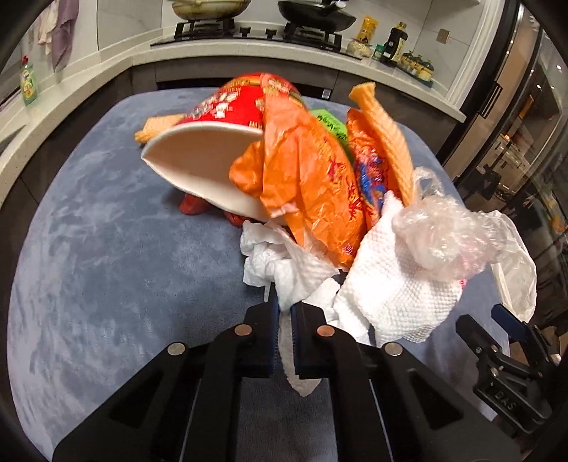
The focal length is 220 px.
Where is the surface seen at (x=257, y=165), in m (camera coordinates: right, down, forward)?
(-0.014, -0.032, 0.104)

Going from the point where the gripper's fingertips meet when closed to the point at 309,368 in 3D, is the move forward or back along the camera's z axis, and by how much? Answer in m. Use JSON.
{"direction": "back", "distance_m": 0.067}

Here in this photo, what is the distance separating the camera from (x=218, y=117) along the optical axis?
11.6 cm

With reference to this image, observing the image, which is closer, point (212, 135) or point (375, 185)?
point (212, 135)

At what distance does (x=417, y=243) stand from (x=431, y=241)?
0.47 inches

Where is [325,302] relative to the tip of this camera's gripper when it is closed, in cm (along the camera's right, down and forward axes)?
(2.9, 1.5, 1.4)

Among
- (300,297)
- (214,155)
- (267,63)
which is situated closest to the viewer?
(300,297)

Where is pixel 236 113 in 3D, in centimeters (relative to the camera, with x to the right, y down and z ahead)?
(-3.0, -7.3, 12.0)

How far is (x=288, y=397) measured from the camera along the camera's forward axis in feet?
0.395

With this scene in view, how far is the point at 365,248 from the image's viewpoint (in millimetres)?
157

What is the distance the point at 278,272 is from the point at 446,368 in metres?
0.208

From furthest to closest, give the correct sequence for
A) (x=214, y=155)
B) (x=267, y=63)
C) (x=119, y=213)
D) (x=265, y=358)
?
(x=267, y=63) → (x=119, y=213) → (x=214, y=155) → (x=265, y=358)

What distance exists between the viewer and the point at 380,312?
14.1 centimetres

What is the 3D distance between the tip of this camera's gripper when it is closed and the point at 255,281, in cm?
1.9

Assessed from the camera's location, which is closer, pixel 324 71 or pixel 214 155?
pixel 214 155

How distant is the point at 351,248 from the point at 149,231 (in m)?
0.171

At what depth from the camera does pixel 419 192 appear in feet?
0.613

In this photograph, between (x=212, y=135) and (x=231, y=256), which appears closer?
(x=212, y=135)

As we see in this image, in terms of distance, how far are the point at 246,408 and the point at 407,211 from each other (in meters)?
0.192

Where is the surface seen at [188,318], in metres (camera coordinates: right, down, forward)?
(-0.069, 0.063, 0.138)

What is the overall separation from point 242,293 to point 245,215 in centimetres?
6.2

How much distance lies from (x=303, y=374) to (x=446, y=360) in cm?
19.7

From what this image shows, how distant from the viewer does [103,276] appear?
13.6 centimetres

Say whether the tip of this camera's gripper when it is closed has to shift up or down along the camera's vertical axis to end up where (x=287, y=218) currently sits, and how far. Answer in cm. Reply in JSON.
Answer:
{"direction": "up", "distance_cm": 4.2}

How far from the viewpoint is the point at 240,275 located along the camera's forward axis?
0.539ft

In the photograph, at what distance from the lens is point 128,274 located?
5.64 inches

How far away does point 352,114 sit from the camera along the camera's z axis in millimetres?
173
